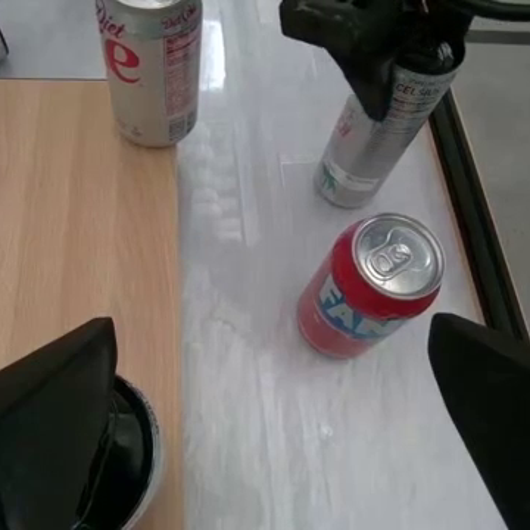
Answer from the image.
If the slim can at [150, 28] were pushed to the right in the image, would it end up nearer the photo's centre?
Answer: yes
Would a rightward swipe starting at the slim can at [150, 28], as seen by the camera, head toward the red can at [373, 287]?
Answer: yes
If a waterline drawn on the image rose steadily from its bottom edge, which of the slim can at [150, 28] or the red can at [373, 287] would it reach first?
Answer: the red can
If a horizontal line swept up the image from its bottom edge, which would it touch first, the slim can at [150, 28] or the red can at [373, 287]?
Answer: the red can
